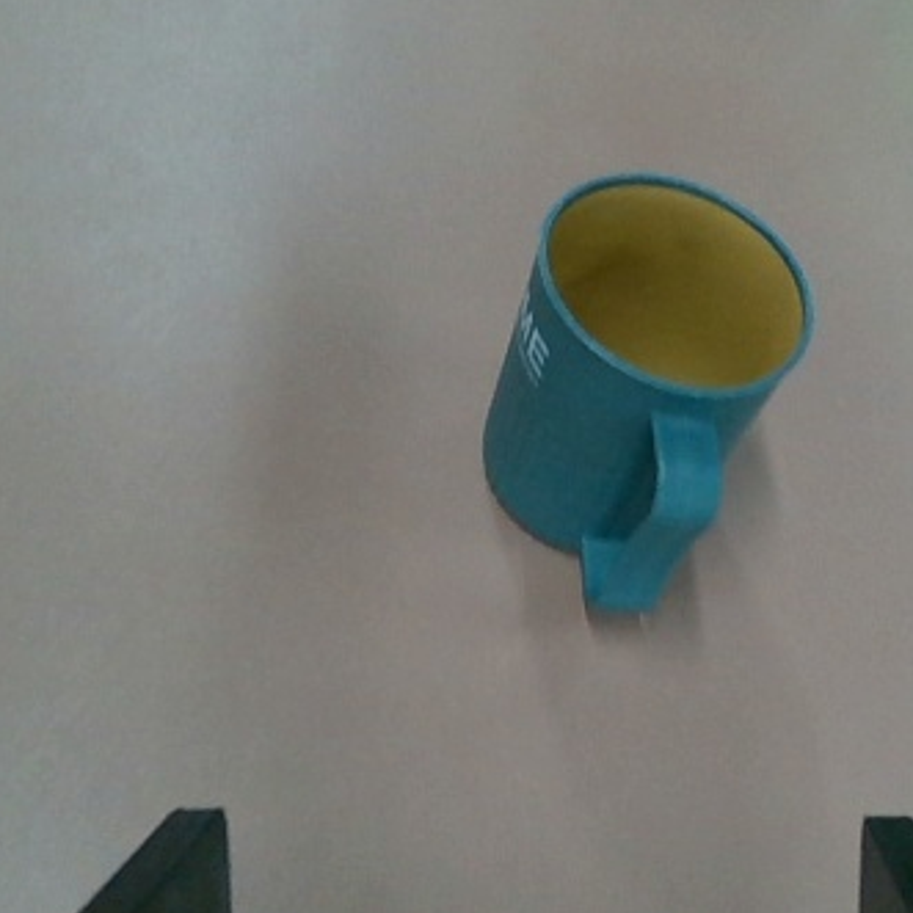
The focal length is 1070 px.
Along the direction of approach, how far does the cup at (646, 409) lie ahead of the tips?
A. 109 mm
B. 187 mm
A
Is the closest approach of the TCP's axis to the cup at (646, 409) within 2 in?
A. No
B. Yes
A
